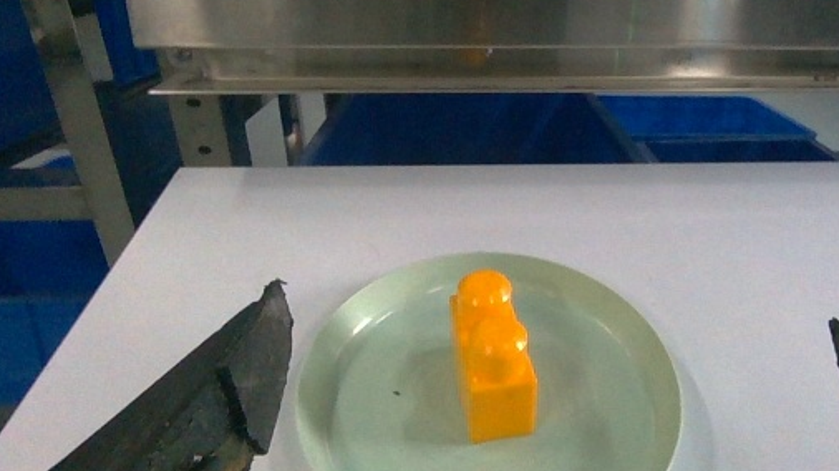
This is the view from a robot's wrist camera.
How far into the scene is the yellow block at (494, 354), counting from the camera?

Roughly 28.3 cm.

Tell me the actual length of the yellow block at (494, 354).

Roughly 7.7 cm.

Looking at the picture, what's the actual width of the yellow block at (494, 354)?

Roughly 3.3 cm.

